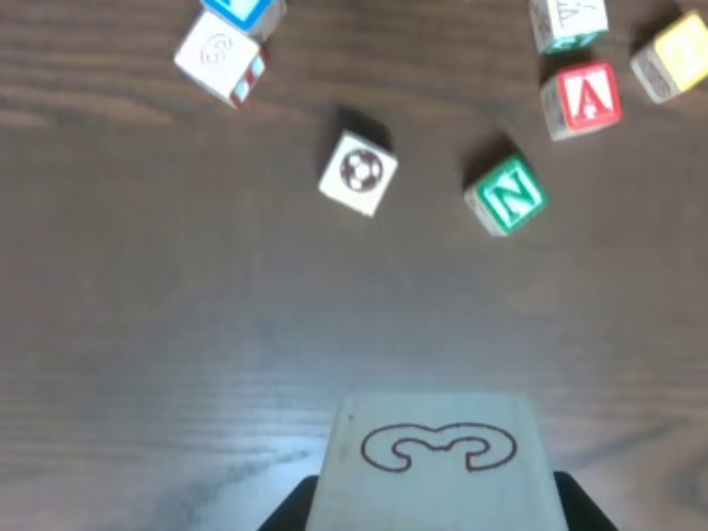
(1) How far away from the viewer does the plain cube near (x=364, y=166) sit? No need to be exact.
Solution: Its depth is about 30 cm.
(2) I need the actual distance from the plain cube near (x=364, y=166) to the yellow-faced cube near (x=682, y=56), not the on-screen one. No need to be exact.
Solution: My estimate is 18 cm.
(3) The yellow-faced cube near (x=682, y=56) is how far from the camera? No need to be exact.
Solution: Its depth is about 31 cm.
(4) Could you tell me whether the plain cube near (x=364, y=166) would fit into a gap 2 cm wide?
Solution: No
